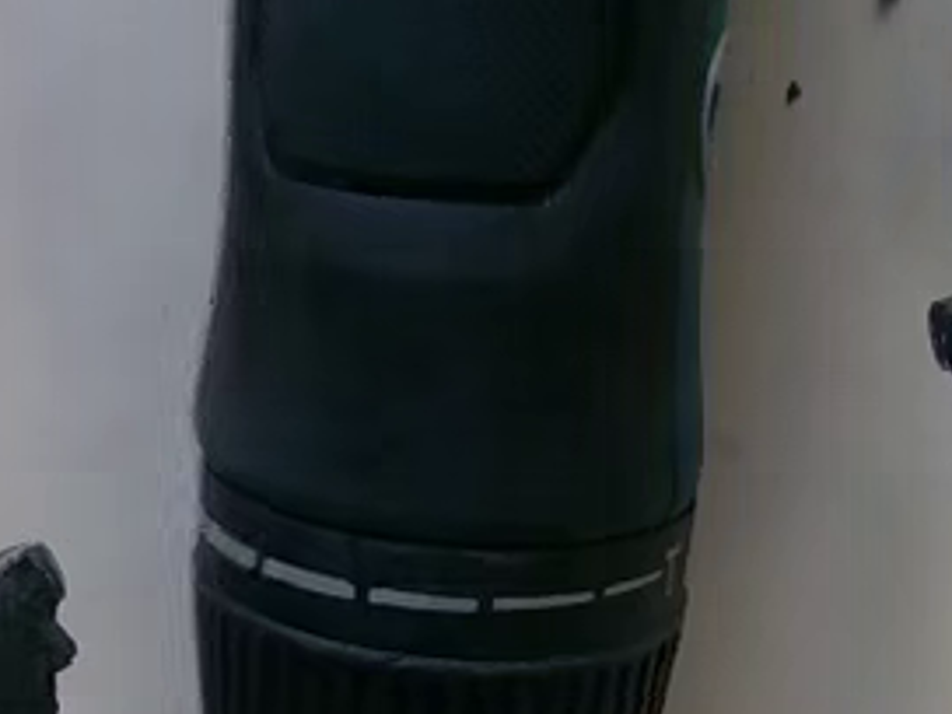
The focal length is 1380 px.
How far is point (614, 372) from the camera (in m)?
0.10
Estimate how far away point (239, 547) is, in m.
0.11
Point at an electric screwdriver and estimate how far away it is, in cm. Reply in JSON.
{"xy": [488, 103], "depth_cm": 9.5}
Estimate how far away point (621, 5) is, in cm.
9.2
